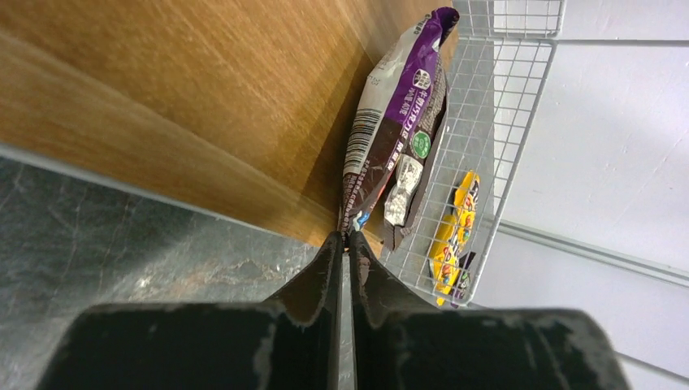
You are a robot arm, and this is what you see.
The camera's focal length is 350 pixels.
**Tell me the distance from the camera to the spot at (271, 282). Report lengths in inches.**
Around 7.0 in

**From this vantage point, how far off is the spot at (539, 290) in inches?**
Around 34.0 in

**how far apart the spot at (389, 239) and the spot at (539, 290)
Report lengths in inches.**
Around 32.0 in

